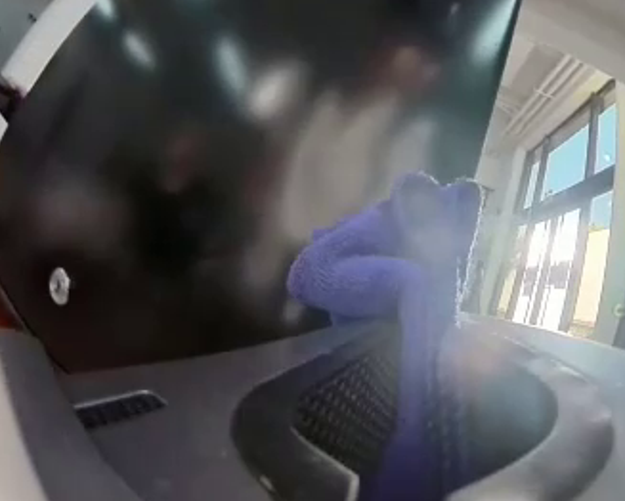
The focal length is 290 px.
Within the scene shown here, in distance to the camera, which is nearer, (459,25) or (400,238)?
(400,238)

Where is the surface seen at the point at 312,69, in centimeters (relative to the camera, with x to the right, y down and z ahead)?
(-0.6, -10.1, 14.9)

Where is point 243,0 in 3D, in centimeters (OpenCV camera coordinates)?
(-6.7, -17.4, 17.5)

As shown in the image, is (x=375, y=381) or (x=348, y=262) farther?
(x=348, y=262)

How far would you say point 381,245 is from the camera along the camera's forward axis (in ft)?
0.344

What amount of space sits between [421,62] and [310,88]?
0.066m

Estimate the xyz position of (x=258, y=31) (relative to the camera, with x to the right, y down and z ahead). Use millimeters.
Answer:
(-47, -138, 165)

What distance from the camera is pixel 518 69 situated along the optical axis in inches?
139.20

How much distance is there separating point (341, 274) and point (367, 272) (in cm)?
1.1

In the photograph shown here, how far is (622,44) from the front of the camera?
821mm

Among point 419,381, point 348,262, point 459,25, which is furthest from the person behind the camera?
point 459,25

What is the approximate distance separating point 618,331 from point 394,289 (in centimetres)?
285.0

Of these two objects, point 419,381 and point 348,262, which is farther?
point 348,262

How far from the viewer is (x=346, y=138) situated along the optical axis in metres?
0.143

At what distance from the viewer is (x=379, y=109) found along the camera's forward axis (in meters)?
0.137

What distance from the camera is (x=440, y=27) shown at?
0.466 feet

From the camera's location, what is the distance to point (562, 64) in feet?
8.837

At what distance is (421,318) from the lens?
0.088 meters

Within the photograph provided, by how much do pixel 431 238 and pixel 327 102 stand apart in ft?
0.324

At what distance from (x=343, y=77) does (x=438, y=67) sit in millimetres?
55

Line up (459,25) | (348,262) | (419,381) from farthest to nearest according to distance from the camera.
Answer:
(459,25), (348,262), (419,381)

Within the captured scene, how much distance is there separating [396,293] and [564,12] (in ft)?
7.424

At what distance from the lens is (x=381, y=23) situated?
0.449 feet
